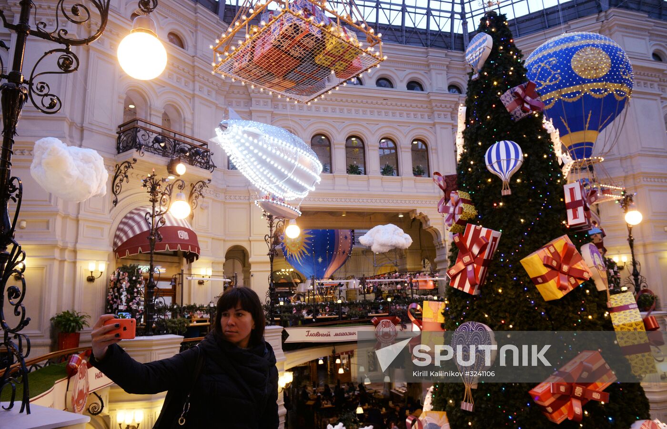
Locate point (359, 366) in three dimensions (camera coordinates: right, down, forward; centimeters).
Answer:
(101, 581, 1652)

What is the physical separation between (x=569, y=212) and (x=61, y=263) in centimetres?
1108

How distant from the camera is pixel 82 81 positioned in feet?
39.5

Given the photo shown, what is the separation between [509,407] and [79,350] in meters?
6.59

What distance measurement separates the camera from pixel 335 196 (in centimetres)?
1728

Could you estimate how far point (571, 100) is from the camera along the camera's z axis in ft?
36.2

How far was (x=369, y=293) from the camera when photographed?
712 inches

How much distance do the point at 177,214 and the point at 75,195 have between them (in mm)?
2770

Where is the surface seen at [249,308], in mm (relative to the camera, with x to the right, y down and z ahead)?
(-422, 474, 2168)

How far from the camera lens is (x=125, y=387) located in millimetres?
1699

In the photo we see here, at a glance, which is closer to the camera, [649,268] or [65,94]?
[65,94]

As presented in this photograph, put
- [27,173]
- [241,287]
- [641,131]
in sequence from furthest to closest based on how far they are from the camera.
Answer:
[641,131], [27,173], [241,287]

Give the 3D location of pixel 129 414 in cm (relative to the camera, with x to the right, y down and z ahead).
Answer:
(-339, 333, 716)

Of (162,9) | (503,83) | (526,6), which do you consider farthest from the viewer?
(526,6)

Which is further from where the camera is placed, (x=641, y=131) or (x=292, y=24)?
(x=641, y=131)

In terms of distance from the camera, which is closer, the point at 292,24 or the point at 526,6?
the point at 292,24

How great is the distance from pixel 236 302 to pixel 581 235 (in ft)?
12.7

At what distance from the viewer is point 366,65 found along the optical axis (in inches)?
263

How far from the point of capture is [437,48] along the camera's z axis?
797 inches

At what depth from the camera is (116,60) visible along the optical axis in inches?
514

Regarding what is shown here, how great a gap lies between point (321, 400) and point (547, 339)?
42.2 feet

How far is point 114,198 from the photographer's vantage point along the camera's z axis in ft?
39.5

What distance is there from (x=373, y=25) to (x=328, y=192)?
9090 millimetres
